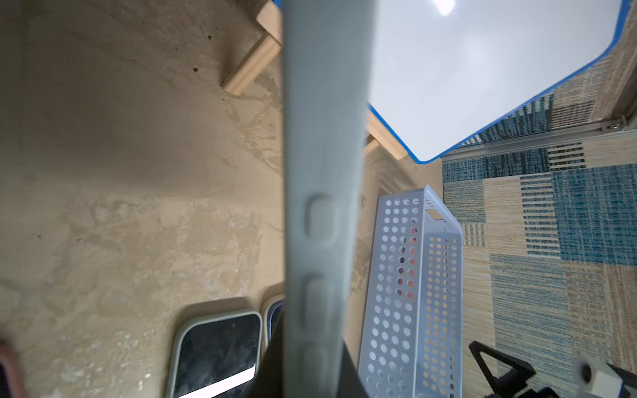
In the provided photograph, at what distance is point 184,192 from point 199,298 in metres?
0.081

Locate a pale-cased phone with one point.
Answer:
(324, 137)

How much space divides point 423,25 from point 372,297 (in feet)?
1.047

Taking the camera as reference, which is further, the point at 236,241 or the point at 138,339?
the point at 236,241

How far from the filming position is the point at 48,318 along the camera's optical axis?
125 millimetres

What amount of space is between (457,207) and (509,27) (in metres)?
0.652

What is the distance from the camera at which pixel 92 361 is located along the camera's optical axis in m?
0.136

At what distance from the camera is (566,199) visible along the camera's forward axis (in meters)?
0.564

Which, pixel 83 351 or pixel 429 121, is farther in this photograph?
pixel 429 121

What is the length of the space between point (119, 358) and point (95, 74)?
17.4 centimetres

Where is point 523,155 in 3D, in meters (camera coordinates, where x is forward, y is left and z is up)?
(0.641, -0.617, 0.102)

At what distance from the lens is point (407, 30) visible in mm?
172

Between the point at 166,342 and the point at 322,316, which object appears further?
the point at 166,342

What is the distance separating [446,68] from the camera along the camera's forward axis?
202mm

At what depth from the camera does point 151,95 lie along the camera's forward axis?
16.5 cm

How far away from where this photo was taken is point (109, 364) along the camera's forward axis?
0.141 metres

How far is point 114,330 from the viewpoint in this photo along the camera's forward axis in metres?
0.144

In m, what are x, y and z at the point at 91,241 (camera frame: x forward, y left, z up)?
(0.138, 0.135, -0.028)
